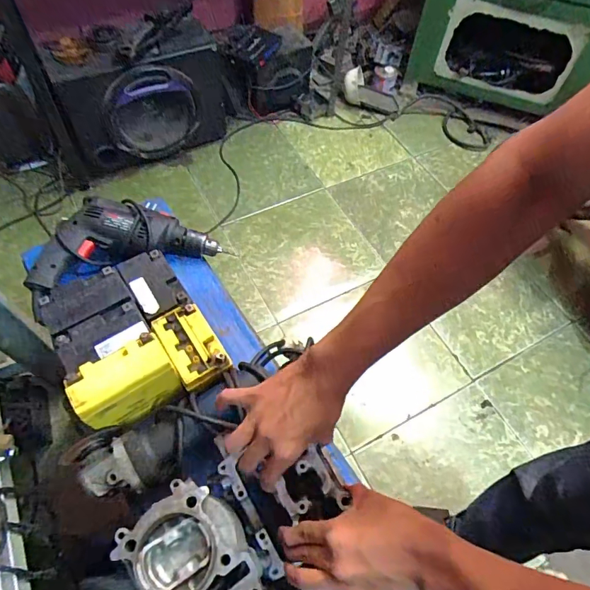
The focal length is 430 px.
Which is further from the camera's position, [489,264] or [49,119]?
[49,119]

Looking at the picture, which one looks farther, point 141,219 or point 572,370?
point 572,370

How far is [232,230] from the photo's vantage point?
138.7cm

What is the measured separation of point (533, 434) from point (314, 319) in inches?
24.82

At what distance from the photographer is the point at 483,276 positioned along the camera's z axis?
1.187 ft

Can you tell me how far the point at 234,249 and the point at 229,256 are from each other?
0.034 metres

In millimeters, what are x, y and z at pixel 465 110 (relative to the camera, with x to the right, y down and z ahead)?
(662, -720, 1670)

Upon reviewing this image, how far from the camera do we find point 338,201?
145.7 cm

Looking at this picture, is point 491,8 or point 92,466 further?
point 491,8

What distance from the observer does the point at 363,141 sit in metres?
1.594

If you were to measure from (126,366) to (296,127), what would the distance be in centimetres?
132.7

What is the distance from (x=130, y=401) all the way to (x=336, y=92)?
62.06 inches

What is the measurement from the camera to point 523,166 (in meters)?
0.314

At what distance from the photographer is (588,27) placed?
131.6cm

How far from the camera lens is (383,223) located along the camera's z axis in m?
1.412

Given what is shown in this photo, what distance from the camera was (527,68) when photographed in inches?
64.39

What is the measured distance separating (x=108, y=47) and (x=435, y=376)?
126.7 centimetres

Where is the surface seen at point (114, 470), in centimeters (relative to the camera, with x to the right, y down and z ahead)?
(-21.1, 20.6, 51.2)

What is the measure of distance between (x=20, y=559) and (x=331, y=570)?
15.18 inches

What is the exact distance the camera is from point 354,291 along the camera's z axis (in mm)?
1282

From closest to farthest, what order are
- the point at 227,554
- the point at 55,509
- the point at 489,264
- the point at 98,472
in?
the point at 489,264
the point at 227,554
the point at 98,472
the point at 55,509

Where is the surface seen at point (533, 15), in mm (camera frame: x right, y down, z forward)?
(775, -911, 1392)

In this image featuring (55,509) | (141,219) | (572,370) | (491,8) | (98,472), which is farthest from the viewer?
(491,8)
